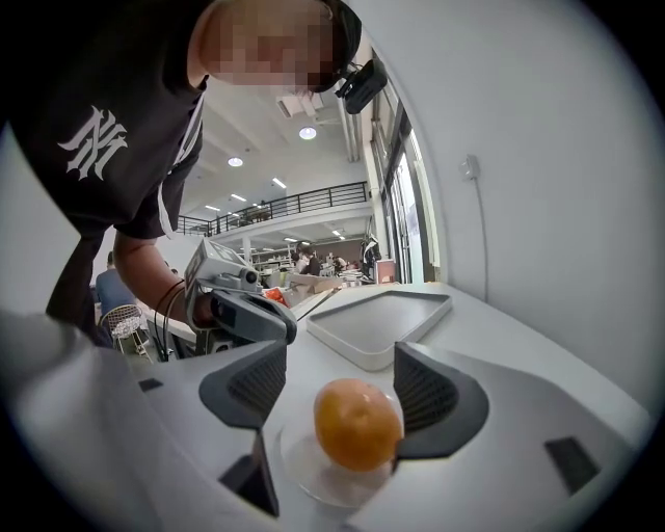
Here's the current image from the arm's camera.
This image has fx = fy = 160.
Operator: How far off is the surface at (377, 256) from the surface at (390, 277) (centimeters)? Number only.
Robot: 67.3
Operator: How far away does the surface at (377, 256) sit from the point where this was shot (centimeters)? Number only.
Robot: 380.7
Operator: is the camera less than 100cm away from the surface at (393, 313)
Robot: yes
